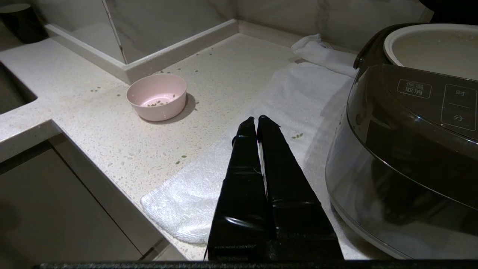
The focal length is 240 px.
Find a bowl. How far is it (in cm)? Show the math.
Position in the image: (157, 98)
Opposite edges: (129, 102), (186, 93)
Apparent size = √((186 - 129)² + (102 - 93)²) = 58 px
Real size ≈ 12.0 cm
Distance from the camera = focal length × real size / apparent size = 240 × 12.0 / 58 = 49.7 cm
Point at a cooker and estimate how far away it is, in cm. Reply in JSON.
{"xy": [403, 149], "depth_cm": 17.5}
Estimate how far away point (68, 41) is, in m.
0.699
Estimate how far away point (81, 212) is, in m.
0.667
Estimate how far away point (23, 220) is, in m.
0.553
